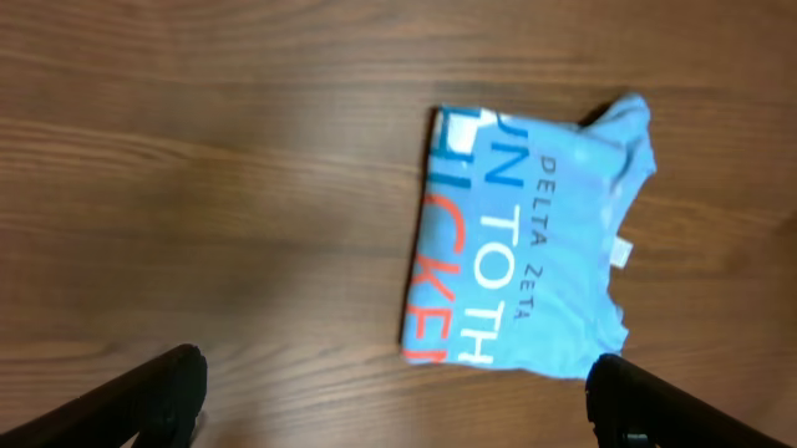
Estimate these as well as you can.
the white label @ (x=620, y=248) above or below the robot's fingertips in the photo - Above.
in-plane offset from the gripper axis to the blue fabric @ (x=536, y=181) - 11.1 centimetres to the right / 4.0 centimetres down.
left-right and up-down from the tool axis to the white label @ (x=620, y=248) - 22.5 centimetres to the right / 13.0 centimetres down.
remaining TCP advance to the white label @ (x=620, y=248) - 28.8 centimetres.
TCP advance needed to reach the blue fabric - 24.1 centimetres.
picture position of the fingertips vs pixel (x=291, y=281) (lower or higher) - Lower.
